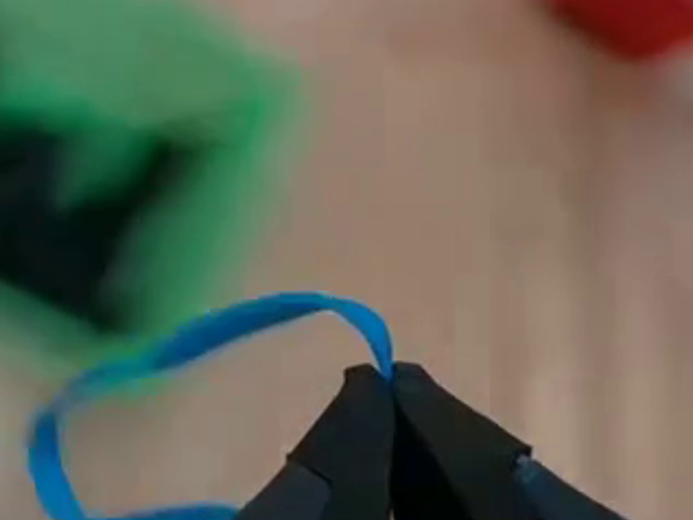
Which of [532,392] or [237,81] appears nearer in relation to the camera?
[237,81]

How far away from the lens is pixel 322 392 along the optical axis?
10.27 inches

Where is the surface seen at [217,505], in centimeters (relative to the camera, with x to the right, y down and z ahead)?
(-4.3, 8.2, 23.0)

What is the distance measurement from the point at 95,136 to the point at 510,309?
0.615ft

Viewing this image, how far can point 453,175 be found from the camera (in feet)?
1.064

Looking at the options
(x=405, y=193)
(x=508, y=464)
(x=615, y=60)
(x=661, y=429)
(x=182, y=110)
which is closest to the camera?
(x=508, y=464)

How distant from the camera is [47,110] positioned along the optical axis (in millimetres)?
236

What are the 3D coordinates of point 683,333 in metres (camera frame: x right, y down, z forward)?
(0.173, 0.038, 0.369)

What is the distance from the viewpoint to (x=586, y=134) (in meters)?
0.378

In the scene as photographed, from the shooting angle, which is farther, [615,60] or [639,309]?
[615,60]

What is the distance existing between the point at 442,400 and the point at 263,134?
0.670ft

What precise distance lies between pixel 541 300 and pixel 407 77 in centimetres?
11.9

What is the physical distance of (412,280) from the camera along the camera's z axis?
0.296 metres

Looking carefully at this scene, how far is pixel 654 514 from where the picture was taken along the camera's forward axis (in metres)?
0.323

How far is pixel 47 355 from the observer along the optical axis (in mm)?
219

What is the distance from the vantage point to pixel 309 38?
1.008 feet

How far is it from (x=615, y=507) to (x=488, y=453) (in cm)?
27.3

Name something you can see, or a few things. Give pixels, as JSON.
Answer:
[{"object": "blue rubber band", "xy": [162, 414]}]
